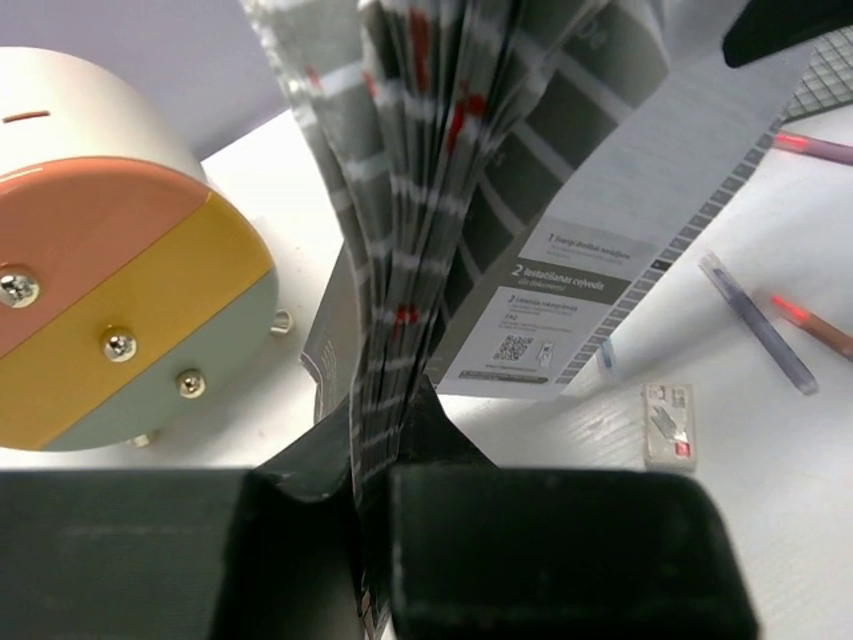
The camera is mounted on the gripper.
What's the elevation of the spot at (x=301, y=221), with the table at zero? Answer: 0.000 metres
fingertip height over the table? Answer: 0.254 metres
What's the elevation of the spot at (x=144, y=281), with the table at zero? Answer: 0.157 metres
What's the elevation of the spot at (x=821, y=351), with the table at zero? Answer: 0.000 metres
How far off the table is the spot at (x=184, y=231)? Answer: 0.166 metres
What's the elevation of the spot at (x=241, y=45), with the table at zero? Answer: 0.083 metres
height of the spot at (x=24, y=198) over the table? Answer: 0.240 metres
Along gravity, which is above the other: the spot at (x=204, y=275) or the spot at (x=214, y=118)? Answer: The spot at (x=204, y=275)
